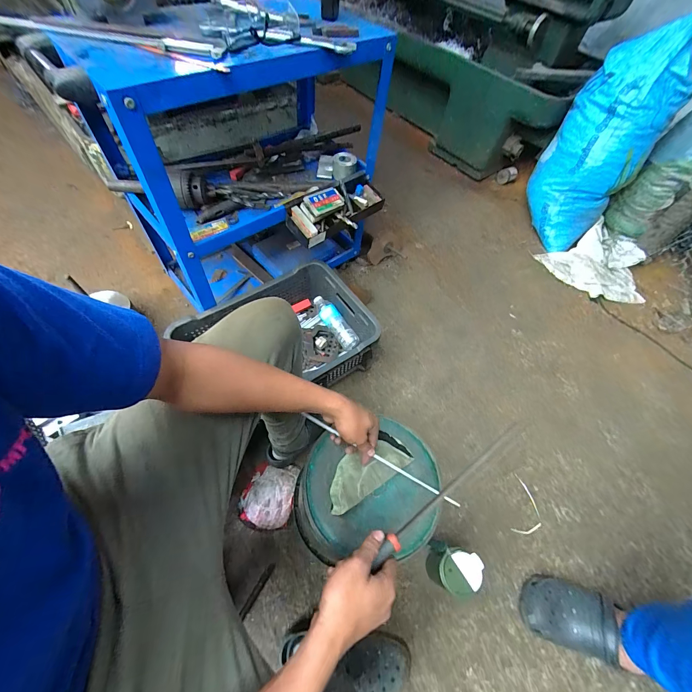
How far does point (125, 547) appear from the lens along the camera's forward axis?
0.338 meters

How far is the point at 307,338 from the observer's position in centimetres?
101.9

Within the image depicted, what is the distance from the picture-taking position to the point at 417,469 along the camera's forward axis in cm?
57.4

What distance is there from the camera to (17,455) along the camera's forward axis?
221mm

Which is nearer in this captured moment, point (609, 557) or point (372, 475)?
point (372, 475)

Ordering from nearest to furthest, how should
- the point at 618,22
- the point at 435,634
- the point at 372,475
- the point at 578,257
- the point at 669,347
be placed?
the point at 372,475 → the point at 435,634 → the point at 669,347 → the point at 578,257 → the point at 618,22

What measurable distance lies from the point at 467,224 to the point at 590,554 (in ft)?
4.372

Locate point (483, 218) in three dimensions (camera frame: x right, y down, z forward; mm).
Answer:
(690, -638, 1539)

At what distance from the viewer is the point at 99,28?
1.661 ft

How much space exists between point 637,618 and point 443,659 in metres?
0.391

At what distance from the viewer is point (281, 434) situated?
73.7 centimetres

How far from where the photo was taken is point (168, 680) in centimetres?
28.7

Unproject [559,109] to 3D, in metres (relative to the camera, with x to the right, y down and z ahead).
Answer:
(0.956, -1.056, 1.373)

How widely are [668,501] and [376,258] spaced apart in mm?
1214

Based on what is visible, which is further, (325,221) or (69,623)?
(325,221)

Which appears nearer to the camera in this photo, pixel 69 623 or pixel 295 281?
pixel 69 623

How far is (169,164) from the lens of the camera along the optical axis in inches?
31.33

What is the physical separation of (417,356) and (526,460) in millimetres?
454

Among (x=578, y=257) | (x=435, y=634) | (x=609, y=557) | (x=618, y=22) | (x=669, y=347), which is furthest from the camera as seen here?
(x=618, y=22)

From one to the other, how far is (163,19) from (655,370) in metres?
1.710

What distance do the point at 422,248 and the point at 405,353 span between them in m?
0.567

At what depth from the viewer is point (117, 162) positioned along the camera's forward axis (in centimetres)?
76.1

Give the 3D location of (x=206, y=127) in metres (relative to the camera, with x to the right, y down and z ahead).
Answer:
(-0.392, -0.614, 0.861)
